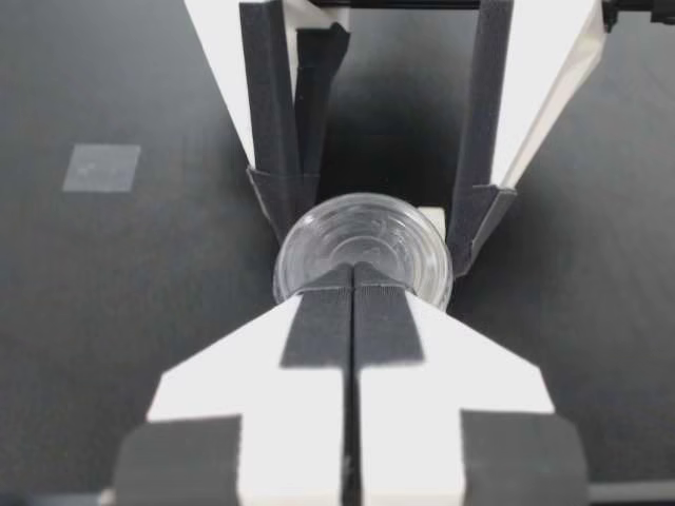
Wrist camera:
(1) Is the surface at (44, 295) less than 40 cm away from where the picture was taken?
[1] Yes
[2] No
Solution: [1] Yes
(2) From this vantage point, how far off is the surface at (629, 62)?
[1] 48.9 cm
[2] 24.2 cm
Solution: [2] 24.2 cm
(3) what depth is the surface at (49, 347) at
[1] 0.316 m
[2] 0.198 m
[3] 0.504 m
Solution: [2] 0.198 m
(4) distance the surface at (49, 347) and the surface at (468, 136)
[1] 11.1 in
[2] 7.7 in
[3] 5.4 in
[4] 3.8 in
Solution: [3] 5.4 in
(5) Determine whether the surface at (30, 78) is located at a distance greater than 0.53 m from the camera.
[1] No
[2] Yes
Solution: [1] No
